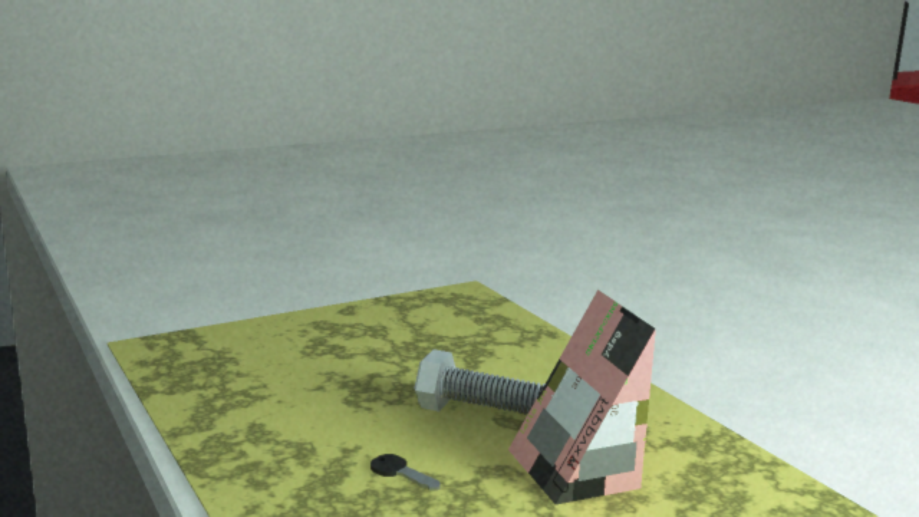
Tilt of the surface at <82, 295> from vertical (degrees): 90
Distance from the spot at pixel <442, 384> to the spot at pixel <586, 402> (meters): 0.108
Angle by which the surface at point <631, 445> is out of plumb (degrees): 0
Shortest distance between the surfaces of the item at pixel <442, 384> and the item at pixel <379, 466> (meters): 0.055
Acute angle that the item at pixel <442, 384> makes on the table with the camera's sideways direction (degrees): 21
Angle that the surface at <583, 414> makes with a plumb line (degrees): 29
